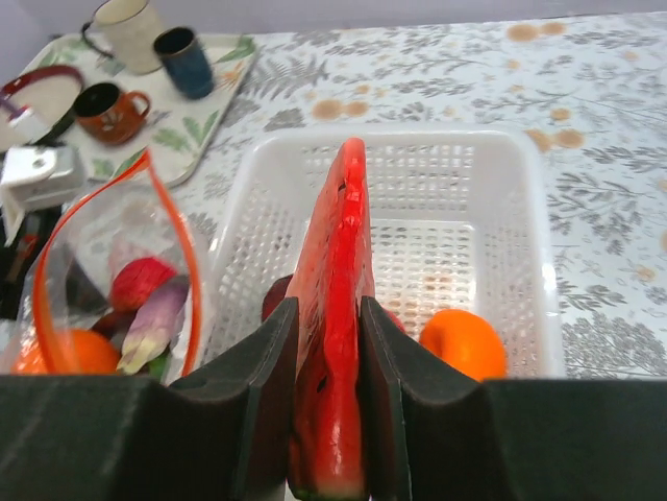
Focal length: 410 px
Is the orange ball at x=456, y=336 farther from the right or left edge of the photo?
left
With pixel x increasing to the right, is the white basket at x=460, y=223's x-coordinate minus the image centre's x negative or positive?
positive
